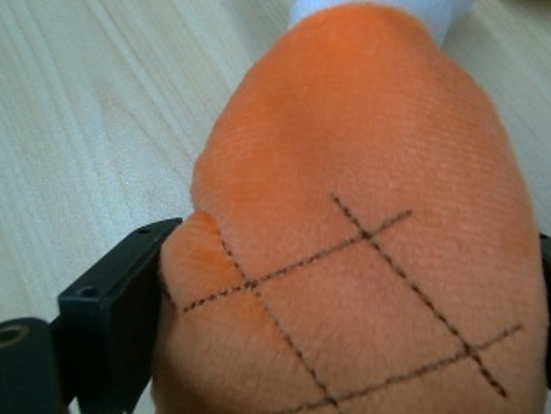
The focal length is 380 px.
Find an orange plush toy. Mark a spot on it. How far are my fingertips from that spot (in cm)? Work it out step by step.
Where the fingertips would meet: pixel (326, 232), depth ~ 11.2 cm
Orange plush toy: pixel (355, 228), depth ~ 5.9 cm
Forward = object depth - fingertip depth = 5.9 - 11.2 = -5.3 cm
Right of the fingertips ~ 0.0 cm
Down from the fingertips ~ -0.4 cm
Straight-line distance = sqrt(forward**2 + right**2 + down**2) = sqrt((-5.3)**2 + 0.0**2 + (-0.4)**2) = 5.3 cm
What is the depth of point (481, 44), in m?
0.12
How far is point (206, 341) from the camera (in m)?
0.06
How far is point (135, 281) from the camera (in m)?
0.07
